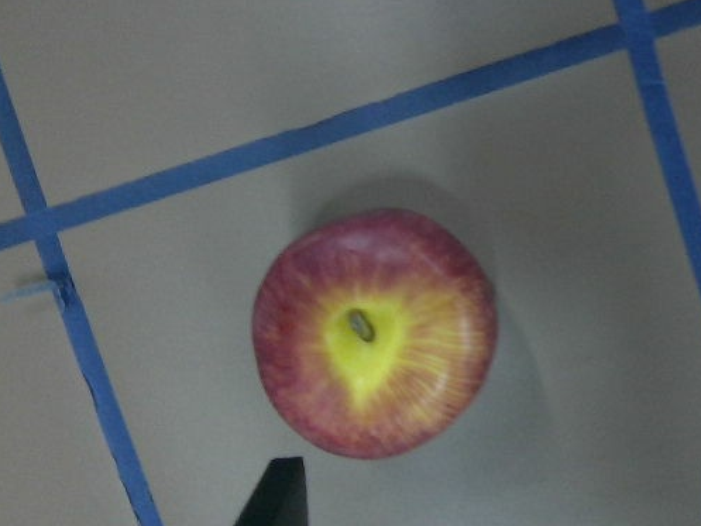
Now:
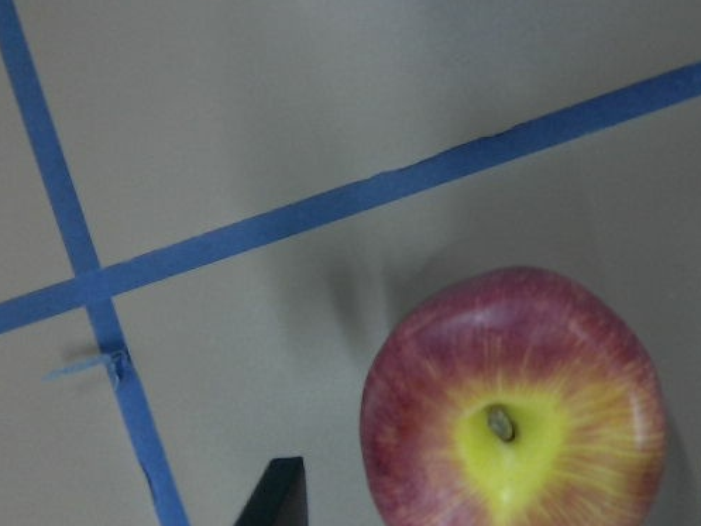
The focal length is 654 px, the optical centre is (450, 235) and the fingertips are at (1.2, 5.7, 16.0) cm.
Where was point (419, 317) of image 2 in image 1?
[298, 243]
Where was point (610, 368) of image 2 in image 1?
[439, 281]
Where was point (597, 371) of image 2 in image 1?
[429, 283]
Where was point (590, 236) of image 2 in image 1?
[458, 186]
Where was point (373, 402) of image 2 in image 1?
[260, 308]
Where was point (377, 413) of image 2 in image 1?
[263, 316]
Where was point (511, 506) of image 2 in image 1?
[365, 387]
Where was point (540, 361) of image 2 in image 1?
[387, 275]
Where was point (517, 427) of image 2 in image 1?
[374, 329]
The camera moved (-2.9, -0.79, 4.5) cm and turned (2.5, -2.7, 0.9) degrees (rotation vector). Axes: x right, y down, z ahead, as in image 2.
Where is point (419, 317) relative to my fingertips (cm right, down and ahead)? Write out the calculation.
Same point in image 1: (298, 243)
Lens distortion: small
Without the rotation = (298, 243) rotated by (-2.5, 2.7, -0.9) degrees = (330, 273)
Parallax in x = 330 - 419 = -89 px
Pixels from centre = 330 - 450 = -120 px
Depth = (focal length * move right - pixels from centre * move ahead) / parallax = (654 * (-2.9) - (-120) * 4.5) / (-89) = (-1896.6 - (-540)) / (-89) = -1356.6 / (-89) = 15.2 cm
Right of the camera = (x - centre x) * depth / focal length = (419 - 450) * 15.2 / 654 = -0.7 cm
Down from the camera = (y - centre y) * depth / focal length = (317 - 235) * 15.2 / 654 = 1.9 cm
From the fingertips = (right, down, depth) - fingertips = (-0.7, 1.9, 15.2) - (1.2, 5.7, 16.0) = (-1.9, -3.8, -0.8) cm
Would the fingertips close on that exact spot? no
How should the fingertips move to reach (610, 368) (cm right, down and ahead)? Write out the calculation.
Same point in image 1: (439, 281)
Lens distortion: small
Without the rotation = (439, 281) rotated by (-2.5, 2.7, -0.9) degrees = (471, 310)
Parallax in x = 471 - 610 = -139 px
Pixels from centre = 471 - 450 = 21 px
Depth = (focal length * move right - pixels from centre * move ahead) / parallax = (654 * (-2.9) - 21 * 4.5) / (-139) = (-1896.6 - 94.5) / (-139) = -1991.1 / (-139) = 14.3 cm
Right of the camera = (x - centre x) * depth / focal length = (610 - 450) * 14.3 / 654 = 3.5 cm
Down from the camera = (y - centre y) * depth / focal length = (368 - 235) * 14.3 / 654 = 2.9 cm
From the fingertips = (right, down, depth) - fingertips = (3.5, 2.9, 14.3) - (1.2, 5.7, 16.0) = (2.3, -2.8, -1.7) cm
Would the fingertips close on that exact spot? no
